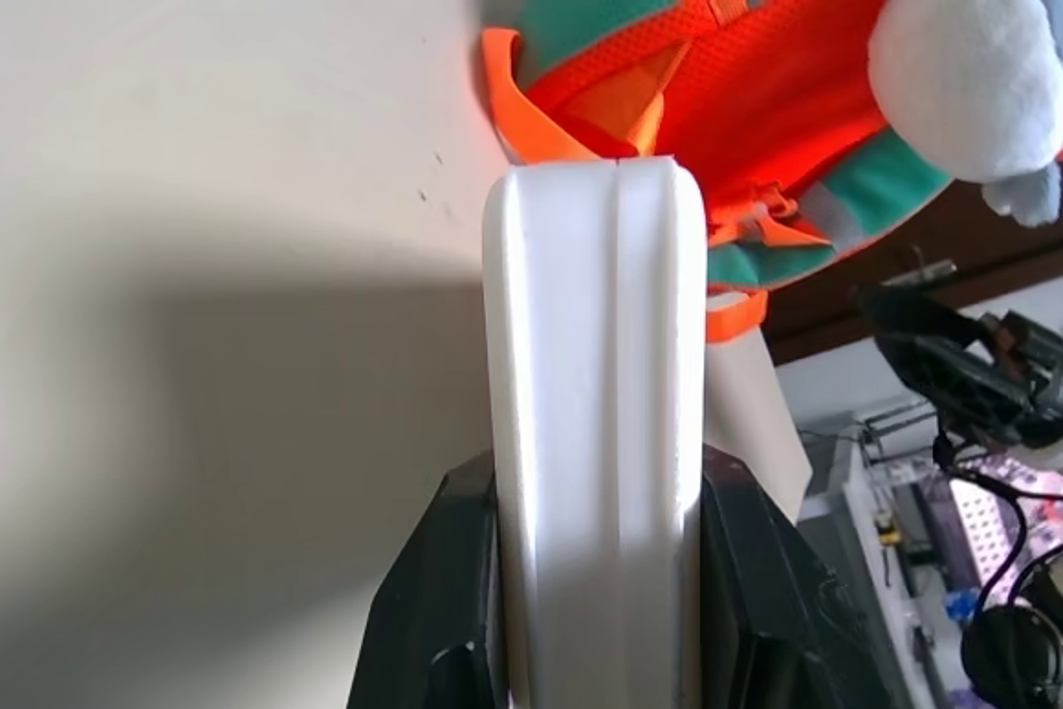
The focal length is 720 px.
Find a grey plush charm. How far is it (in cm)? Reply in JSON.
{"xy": [1029, 196], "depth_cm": 28.9}
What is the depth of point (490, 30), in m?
0.32
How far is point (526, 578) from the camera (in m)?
0.10
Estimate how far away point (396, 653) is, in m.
0.08
